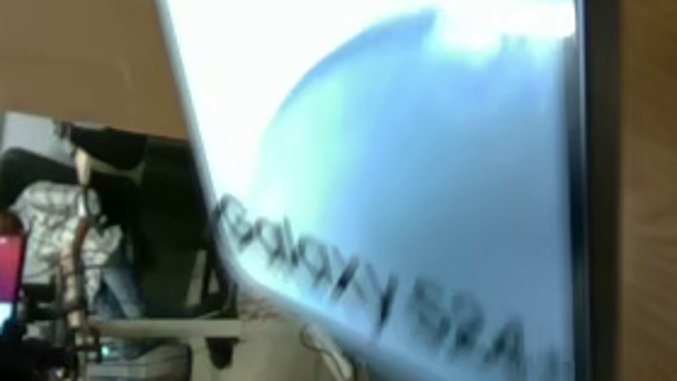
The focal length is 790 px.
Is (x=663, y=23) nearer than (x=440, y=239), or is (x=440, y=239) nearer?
(x=440, y=239)

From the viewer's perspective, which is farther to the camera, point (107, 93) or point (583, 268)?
point (107, 93)

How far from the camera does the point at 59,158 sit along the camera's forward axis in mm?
3959

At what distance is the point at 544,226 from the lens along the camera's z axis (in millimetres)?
81

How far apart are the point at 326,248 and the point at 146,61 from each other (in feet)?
2.513

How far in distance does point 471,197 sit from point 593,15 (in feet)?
0.084

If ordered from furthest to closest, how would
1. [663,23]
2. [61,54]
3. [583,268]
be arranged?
1. [61,54]
2. [663,23]
3. [583,268]

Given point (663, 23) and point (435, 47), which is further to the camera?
point (663, 23)

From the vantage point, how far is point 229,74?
0.118 metres

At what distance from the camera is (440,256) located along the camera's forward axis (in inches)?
3.74

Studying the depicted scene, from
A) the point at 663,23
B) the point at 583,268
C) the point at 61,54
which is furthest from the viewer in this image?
the point at 61,54

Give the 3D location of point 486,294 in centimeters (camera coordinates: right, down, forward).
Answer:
(1.7, 1.2, 9.0)

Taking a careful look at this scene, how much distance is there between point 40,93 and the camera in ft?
2.713

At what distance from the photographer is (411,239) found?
9.8cm

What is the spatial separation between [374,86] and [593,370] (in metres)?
0.041

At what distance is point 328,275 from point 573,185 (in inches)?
1.89

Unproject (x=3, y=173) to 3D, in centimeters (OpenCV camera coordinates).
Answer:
(-153.2, -8.2, 390.9)

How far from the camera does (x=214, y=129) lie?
0.416 ft

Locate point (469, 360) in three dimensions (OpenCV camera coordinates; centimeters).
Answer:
(1.6, 2.1, 9.6)

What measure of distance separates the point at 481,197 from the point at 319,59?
0.096 feet

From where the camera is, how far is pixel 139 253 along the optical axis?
352.1cm

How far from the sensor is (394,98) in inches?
3.63

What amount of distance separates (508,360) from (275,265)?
0.046 metres
